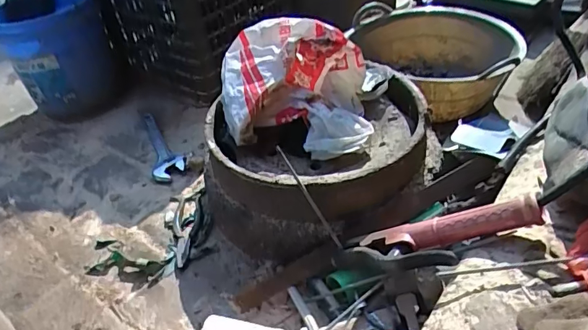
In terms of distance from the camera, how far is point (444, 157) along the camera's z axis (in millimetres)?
886

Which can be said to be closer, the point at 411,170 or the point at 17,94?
the point at 411,170

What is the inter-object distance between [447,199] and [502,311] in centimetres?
28.5

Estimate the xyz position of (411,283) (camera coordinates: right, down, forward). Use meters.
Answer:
(0.158, 0.159, 0.649)

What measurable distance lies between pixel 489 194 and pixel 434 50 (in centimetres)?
63.0

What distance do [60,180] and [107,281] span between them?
1.239 feet

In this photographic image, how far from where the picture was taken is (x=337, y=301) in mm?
713

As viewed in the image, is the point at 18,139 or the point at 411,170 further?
the point at 18,139

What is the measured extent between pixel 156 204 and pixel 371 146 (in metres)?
0.46

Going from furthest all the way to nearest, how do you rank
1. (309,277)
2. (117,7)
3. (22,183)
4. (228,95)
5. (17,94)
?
(17,94) > (117,7) > (22,183) > (228,95) > (309,277)

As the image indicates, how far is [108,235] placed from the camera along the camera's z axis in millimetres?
931

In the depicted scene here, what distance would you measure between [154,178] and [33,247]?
26.6 cm

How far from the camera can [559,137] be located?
2.047 feet

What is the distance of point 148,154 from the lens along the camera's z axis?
114.5 centimetres

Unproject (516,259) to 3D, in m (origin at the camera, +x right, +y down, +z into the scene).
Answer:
(0.260, 0.110, 0.564)

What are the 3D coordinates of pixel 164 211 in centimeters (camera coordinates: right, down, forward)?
(-25.6, 9.1, 95.9)

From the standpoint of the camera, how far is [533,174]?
70.3cm

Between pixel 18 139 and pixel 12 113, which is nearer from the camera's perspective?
pixel 18 139

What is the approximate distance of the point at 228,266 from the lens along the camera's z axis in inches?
32.64

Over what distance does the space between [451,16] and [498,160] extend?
1.918ft

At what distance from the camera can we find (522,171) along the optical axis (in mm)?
726

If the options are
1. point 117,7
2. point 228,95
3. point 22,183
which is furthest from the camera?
point 117,7

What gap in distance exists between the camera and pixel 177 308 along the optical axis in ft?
2.56
